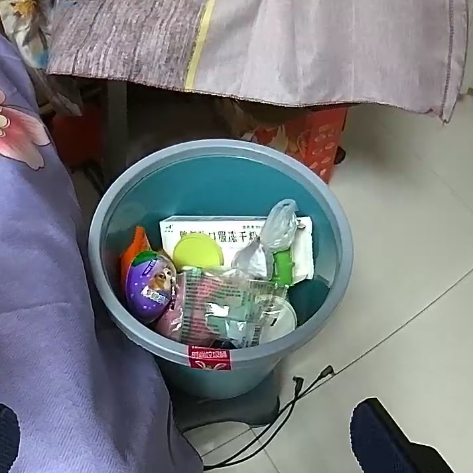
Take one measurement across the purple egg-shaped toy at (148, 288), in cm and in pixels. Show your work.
Actual span ≈ 4.9 cm
Edges: (122, 288), (175, 288)
Span in pixels = 175 - 122 = 53 px
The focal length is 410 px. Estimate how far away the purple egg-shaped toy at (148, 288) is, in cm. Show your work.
Depth = focal length · actual span / span in pixels = 410 · 4.9 / 53 = 37.9 cm
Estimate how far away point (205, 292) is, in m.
0.369
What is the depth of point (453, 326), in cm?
73.3
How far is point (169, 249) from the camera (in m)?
0.449
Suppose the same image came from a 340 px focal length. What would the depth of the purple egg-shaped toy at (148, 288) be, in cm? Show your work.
Depth = focal length · actual span / span in pixels = 340 · 4.9 / 53 = 31.4 cm
